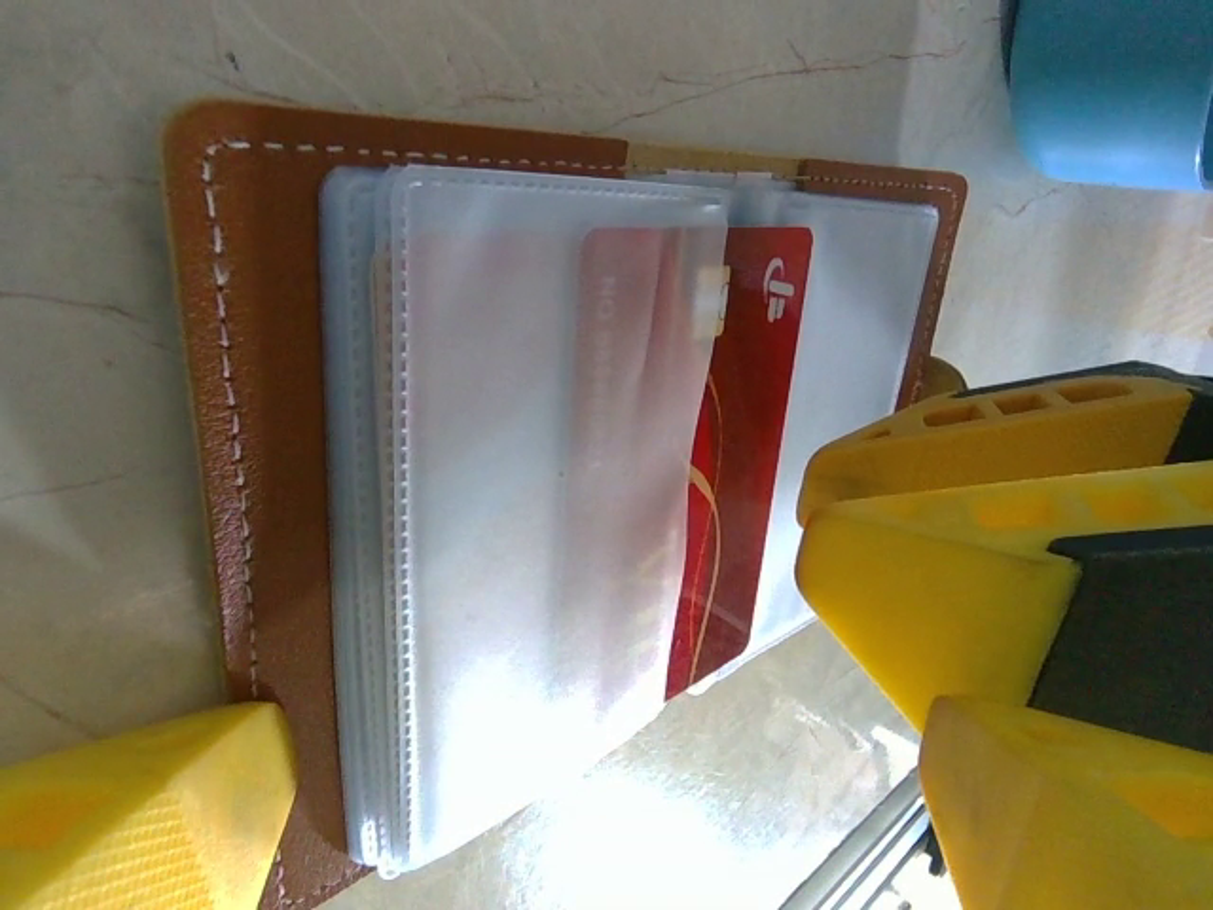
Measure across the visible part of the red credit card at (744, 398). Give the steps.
Physical size: about 8.5 cm
Opposite edges: (699, 678), (773, 228)
Size in pixels = sqrt((773 - 699)^2 + (678 - 228)^2) = 456 px
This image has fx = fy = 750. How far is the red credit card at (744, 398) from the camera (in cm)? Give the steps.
Depth = focal length * physical size / size in pixels = 750 * 8.5 / 456 = 14.0 cm
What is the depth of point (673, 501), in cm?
12.0
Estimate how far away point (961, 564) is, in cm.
9.3
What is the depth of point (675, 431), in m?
0.115
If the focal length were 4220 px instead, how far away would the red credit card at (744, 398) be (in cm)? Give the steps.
Depth = focal length * physical size / size in pixels = 4220 * 8.5 / 456 = 78.7 cm
